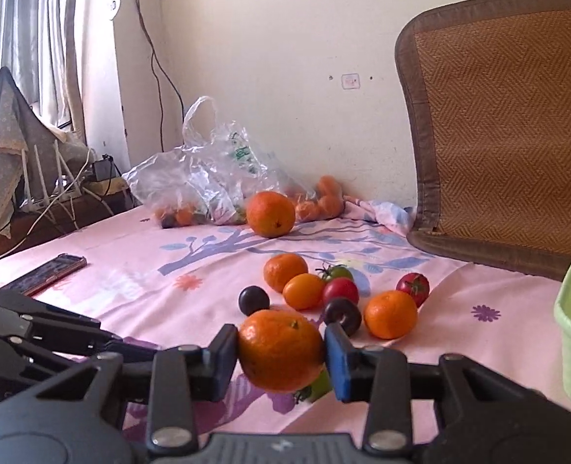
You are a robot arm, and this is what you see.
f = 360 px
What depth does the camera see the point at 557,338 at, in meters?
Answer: 0.205 m
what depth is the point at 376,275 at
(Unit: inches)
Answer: 13.9 in
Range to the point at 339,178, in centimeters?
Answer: 61.6 cm
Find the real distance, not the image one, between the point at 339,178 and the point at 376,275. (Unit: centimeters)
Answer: 29.5 cm
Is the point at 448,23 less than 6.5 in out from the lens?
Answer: no
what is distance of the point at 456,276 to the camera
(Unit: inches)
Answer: 12.6 in
